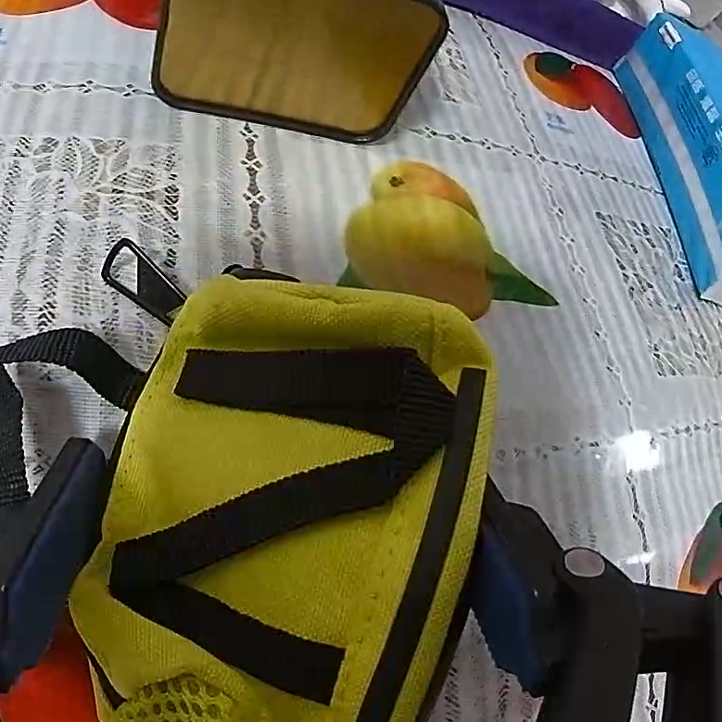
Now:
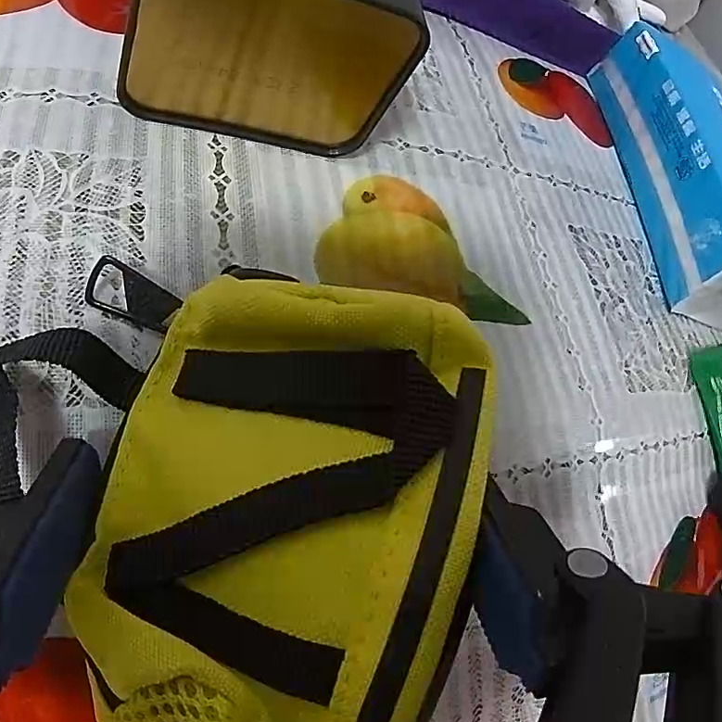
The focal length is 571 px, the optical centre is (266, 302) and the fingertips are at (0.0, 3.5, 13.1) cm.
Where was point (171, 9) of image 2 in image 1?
[201, 3]
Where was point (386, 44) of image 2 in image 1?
[409, 32]
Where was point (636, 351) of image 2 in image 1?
[665, 336]
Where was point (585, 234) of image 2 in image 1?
[613, 221]
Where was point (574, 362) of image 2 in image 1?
[602, 345]
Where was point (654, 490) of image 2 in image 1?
[686, 475]
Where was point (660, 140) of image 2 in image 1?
[685, 129]
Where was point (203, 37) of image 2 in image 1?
[233, 30]
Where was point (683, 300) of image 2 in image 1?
[712, 287]
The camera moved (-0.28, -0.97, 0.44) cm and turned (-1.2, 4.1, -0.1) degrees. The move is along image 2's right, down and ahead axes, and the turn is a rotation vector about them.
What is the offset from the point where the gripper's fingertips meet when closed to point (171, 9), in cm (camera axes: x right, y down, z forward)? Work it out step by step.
Same point in image 1: (201, 3)
Lens distortion: too large to triangulate
Estimated depth ≈ 13.3 cm
Right of the camera ≈ -2.5 cm
Down from the camera ≈ -7.6 cm
From the fingertips = (right, down, depth) - fingertips = (-2.5, -7.6, 13.3) - (0.0, 3.5, 13.1) = (-2.5, -11.1, 0.2) cm
Between the fingers? no
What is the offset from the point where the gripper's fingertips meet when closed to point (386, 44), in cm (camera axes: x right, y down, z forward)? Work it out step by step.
Same point in image 1: (409, 32)
Lens distortion: too large to triangulate
Estimated depth ≈ 14.2 cm
Right of the camera ≈ 3.3 cm
Down from the camera ≈ -7.1 cm
From the fingertips = (right, down, depth) - fingertips = (3.3, -7.1, 14.2) - (0.0, 3.5, 13.1) = (3.3, -10.6, 1.1) cm
Between the fingers? no
